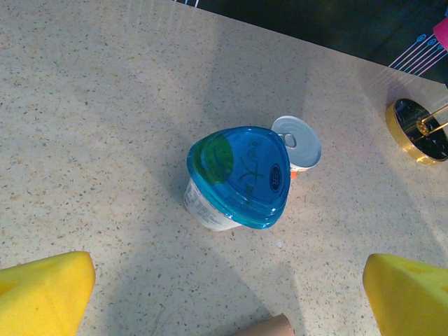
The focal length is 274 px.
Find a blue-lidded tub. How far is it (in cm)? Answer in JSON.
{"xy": [239, 178], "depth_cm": 23.1}
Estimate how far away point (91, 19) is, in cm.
38.3
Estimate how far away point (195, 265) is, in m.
0.289
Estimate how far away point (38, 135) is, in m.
0.286
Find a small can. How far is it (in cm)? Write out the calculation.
Position in the image: (297, 140)
Edge pixels: (287, 116), (310, 168)
Size in pixels = √((310 - 287)² + (168 - 116)²) = 57 px
Actual size ≈ 7.5 cm
Depth = focal length × actual size / size in pixels = 274 × 7.5 / 57 = 36.1 cm
